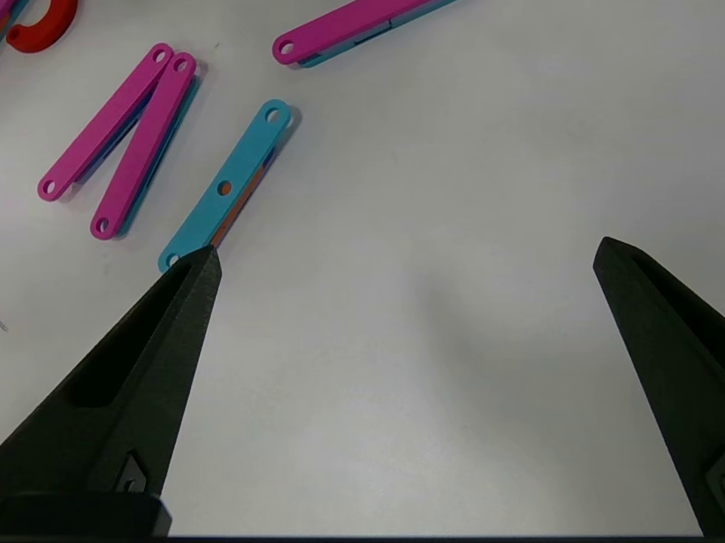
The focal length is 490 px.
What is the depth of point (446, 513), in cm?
21.7
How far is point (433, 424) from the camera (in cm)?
22.8
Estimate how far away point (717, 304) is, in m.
0.209
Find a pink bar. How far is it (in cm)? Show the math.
Position in the image: (89, 144)
Edges: (43, 199), (169, 47)
Apparent size = sqrt((169 - 43)^2 + (199 - 47)^2) = 197 px
Real size: about 12.9 cm
Depth = focal length * real size / apparent size = 490 * 12.9 / 197 = 32.1 cm
